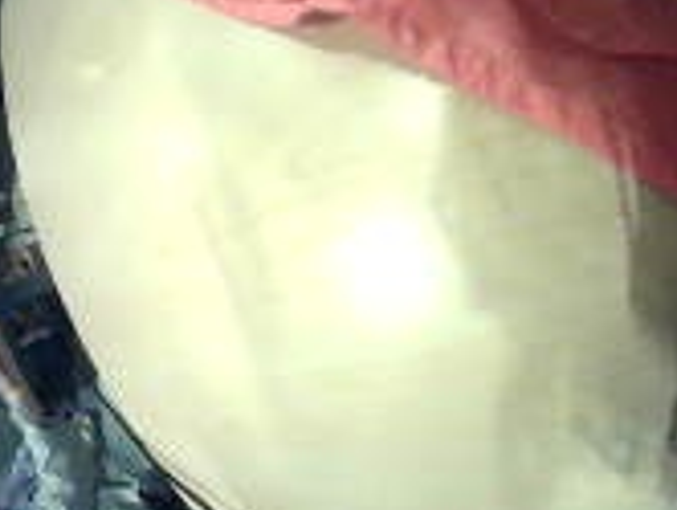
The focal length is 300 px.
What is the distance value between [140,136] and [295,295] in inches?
3.67

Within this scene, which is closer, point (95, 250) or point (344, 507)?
point (344, 507)

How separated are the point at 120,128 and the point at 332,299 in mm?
121

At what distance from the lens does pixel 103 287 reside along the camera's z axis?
15.7cm

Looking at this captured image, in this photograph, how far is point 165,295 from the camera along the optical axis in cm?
12.8

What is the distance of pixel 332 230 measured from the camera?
86 mm

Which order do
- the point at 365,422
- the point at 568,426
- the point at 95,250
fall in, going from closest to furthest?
the point at 568,426, the point at 365,422, the point at 95,250

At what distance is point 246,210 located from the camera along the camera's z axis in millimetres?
96

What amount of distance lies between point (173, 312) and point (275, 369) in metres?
0.06

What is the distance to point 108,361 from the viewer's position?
0.19 meters

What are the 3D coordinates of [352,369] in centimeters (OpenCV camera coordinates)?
(0.5, 3.7, 9.6)

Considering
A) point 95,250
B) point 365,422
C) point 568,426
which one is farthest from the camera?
point 95,250

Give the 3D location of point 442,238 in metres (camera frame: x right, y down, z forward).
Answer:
(0.026, -0.004, 0.075)

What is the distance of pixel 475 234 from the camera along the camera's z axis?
71 millimetres

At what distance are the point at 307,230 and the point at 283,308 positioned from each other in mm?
29

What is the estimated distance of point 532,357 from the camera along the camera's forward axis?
7.2 centimetres

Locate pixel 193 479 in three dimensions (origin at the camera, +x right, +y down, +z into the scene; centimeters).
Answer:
(-11.7, 18.4, 19.1)

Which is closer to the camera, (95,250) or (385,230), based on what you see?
(385,230)

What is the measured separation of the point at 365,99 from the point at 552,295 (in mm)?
66

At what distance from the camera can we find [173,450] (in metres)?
0.19

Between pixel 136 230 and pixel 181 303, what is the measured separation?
0.138 ft

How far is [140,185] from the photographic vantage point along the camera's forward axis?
11.5 centimetres
